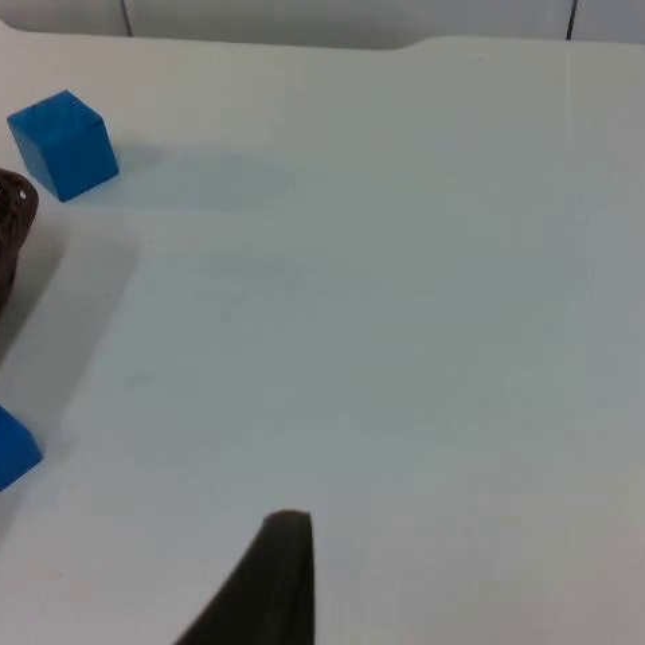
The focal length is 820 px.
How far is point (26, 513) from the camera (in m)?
0.43
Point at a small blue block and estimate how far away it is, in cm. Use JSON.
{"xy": [61, 135], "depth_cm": 57.0}
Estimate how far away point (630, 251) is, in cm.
56.1
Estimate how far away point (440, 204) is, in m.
0.59
